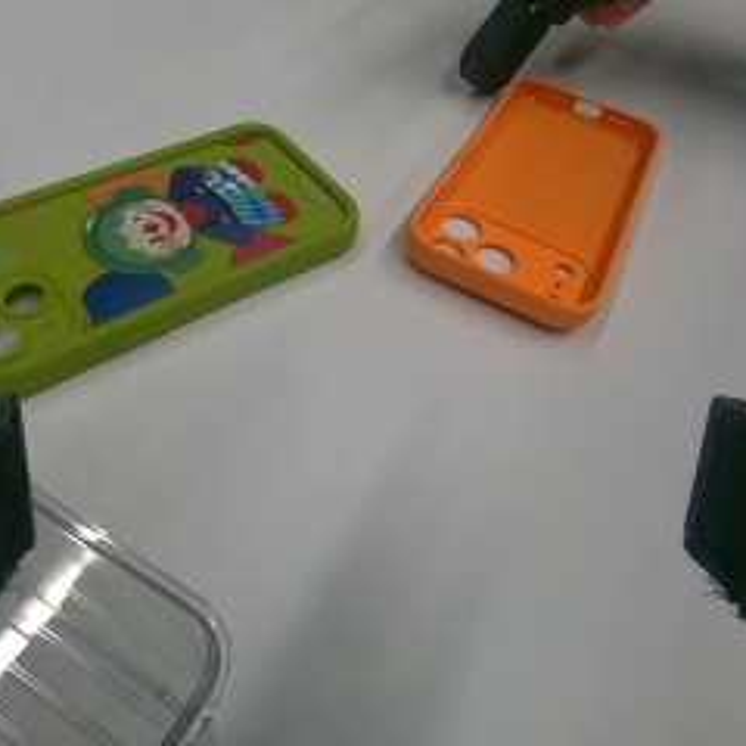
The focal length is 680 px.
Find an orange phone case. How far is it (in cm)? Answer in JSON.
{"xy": [542, 194], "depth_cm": 29.2}
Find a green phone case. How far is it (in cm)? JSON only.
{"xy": [128, 247], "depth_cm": 23.6}
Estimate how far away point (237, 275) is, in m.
0.233
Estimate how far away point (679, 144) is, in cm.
33.2
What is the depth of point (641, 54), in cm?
38.4
